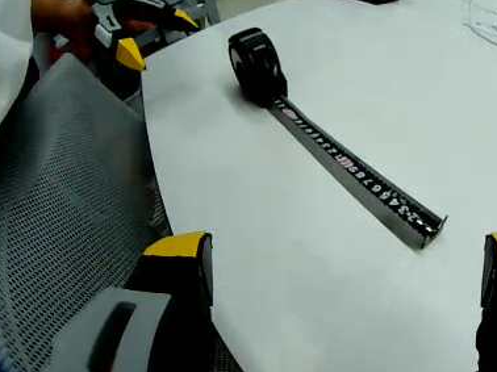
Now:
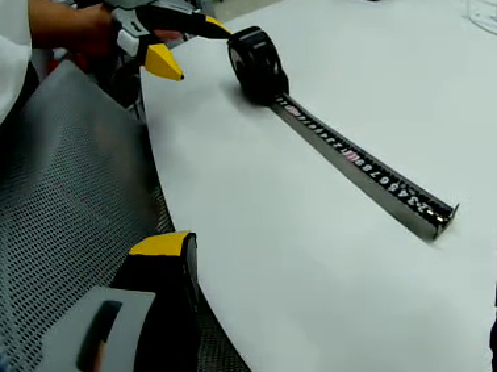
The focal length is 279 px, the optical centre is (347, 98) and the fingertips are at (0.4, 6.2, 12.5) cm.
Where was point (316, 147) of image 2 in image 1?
[311, 152]
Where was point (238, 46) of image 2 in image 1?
[239, 47]
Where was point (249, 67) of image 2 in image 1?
[248, 69]
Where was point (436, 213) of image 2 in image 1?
[425, 224]
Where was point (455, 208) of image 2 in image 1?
[444, 219]
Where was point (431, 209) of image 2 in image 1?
[421, 219]
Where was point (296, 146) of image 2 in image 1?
[292, 149]
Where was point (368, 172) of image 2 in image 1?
[361, 180]
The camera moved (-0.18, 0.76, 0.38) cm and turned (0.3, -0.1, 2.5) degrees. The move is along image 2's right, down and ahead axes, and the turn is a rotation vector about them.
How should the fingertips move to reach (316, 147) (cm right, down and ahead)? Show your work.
Same point in image 1: (311, 152)
Lens distortion: small
Corrected for the turn = (311, 152) rotated by (-0.3, 0.1, -2.5) degrees = (314, 155)
Parallax in y = 155 - 147 = 8 px, too small to triangulate
Depth by eye: about 25.1 cm
Right of the camera = (x - centre x) * depth / focal length = (316 - 347) * 25.1 / 279 = -2.8 cm
Down from the camera = (y - centre y) * depth / focal length = (147 - 98) * 25.1 / 279 = 4.4 cm
From the fingertips = (right, down, depth) - fingertips = (-2.8, 4.4, 25.1) - (0.4, 6.2, 12.5) = (-3.2, -1.8, 12.6) cm
Would the fingertips close on that exact spot? no
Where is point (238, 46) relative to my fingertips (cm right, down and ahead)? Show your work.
Same point in image 1: (239, 47)
Lens distortion: small
Corrected for the turn = (239, 47) rotated by (-0.3, 0.1, -2.5) degrees = (238, 53)
Parallax in y = 53 - 46 = 7 px, too small to triangulate
Depth by eye: about 30.8 cm
Right of the camera: about -12.9 cm
Down from the camera: about -6.2 cm
From the fingertips = (right, down, depth) - fingertips = (-12.9, -6.2, 30.8) - (0.4, 6.2, 12.5) = (-13.3, -12.4, 18.3) cm
Would the fingertips close on that exact spot? no
